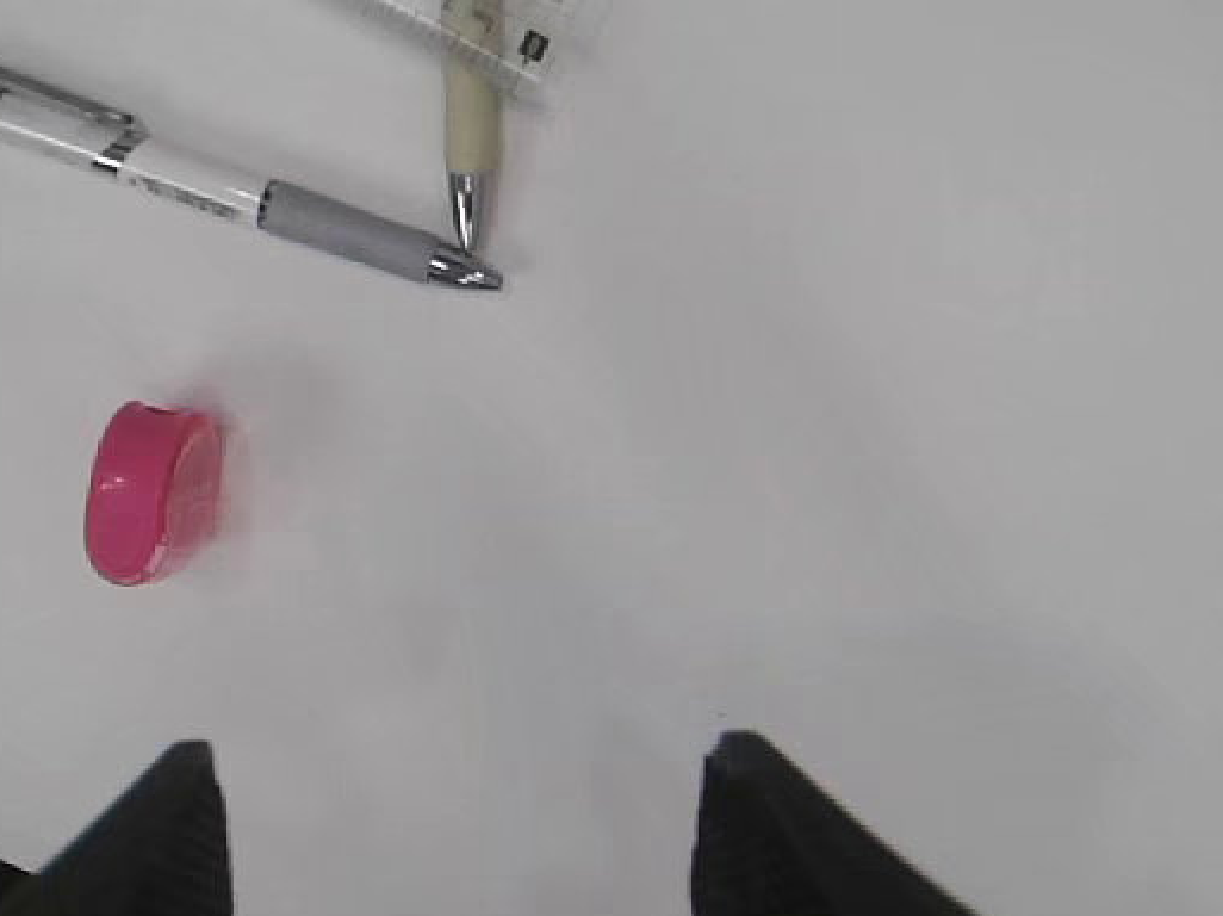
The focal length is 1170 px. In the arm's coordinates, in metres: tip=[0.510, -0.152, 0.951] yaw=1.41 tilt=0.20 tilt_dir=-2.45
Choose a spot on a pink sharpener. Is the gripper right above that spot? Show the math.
Pink sharpener: pixel (156, 492)
Spot straight below the gripper: (545, 434)
Offset right in the image ~ -0.083 m
Offset up in the image ~ -0.009 m
Image right, in the arm's axes = (cos(yaw), sin(yaw)) = (cos(1.41), sin(1.41)) = (0.160, 0.987)
Image up, in the arm's axes = (-sin(yaw), cos(yaw)) = (-0.987, 0.160)
Move = offset right * image right + offset up * image up = -0.083 * (0.160, 0.987) + (-0.009) * (-0.987, 0.160) = (-0.004, -0.083) m
New position = tip + move = (0.510, -0.152) + (-0.004, -0.083) = (0.506, -0.235) m
Distance to move = sqrt((-0.004)**2 + (-0.083)**2) = 0.083 m
Lined up (within 0.02 m)? 0.083 >= 0.02, so no
